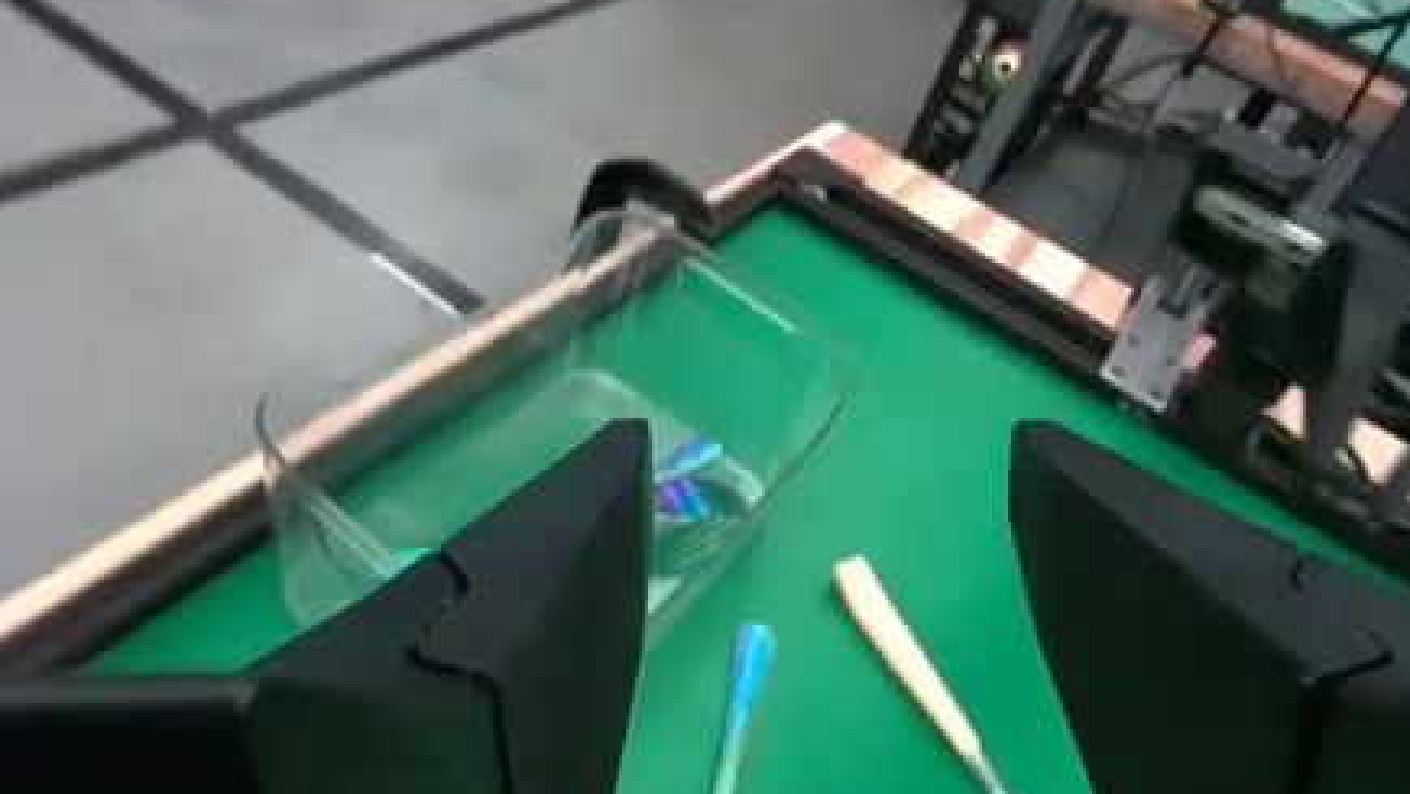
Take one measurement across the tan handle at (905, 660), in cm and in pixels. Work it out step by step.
Actual span: about 11.2 cm
Endpoints: (843, 562), (971, 764)
Apparent span = sqrt((971 - 843)^2 + (764 - 562)^2) = 239 px
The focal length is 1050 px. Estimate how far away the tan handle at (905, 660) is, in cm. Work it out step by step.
Depth = focal length * actual span / apparent span = 1050 * 11.2 / 239 = 49.2 cm
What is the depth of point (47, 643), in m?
0.39
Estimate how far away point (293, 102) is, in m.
2.27
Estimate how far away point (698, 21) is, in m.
3.28
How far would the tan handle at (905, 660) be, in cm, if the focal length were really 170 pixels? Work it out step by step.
Depth = focal length * actual span / apparent span = 170 * 11.2 / 239 = 8.0 cm
